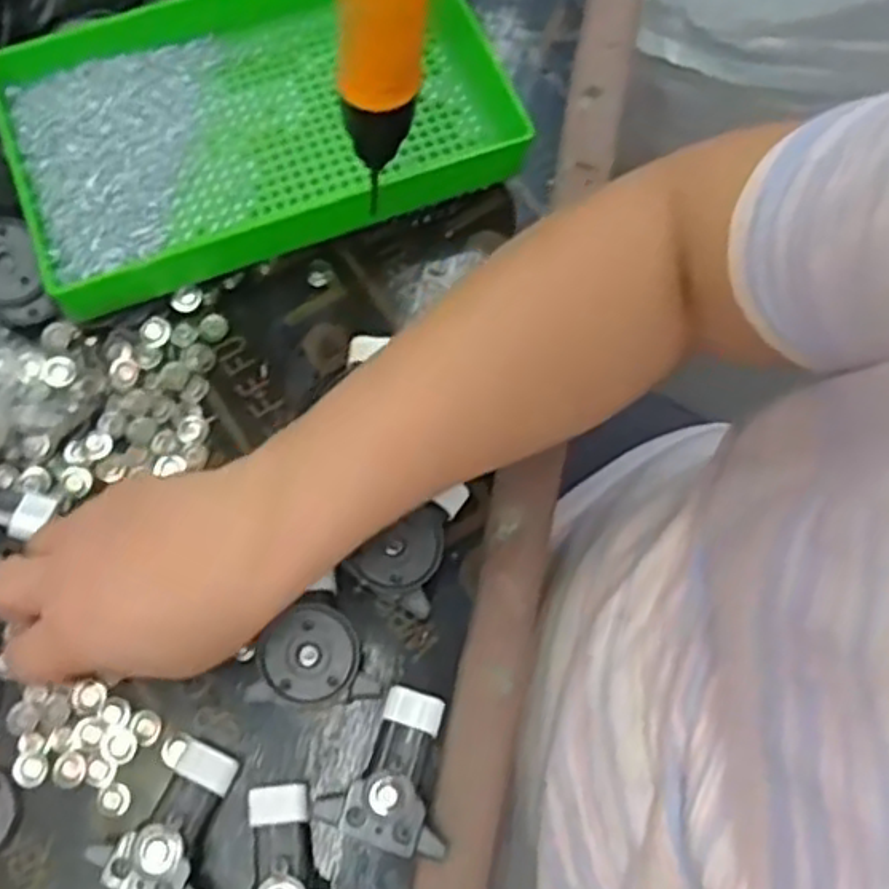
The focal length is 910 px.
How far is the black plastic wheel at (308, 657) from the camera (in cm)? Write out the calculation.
Edge pixels: (308, 599), (308, 704)
Physical span: about 4.6 cm
Apparent span = 704 - 599 = 105 px
Distance from the camera = focal length * physical span / apparent span = 910 * 4.6 / 105 = 39.9 cm
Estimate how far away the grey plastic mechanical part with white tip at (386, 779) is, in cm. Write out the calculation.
Edge pixels: (396, 685), (396, 856)
Physical span: about 7.2 cm
Apparent span = 856 - 685 = 171 px
Distance from the camera = focal length * physical span / apparent span = 910 * 7.2 / 171 = 38.3 cm
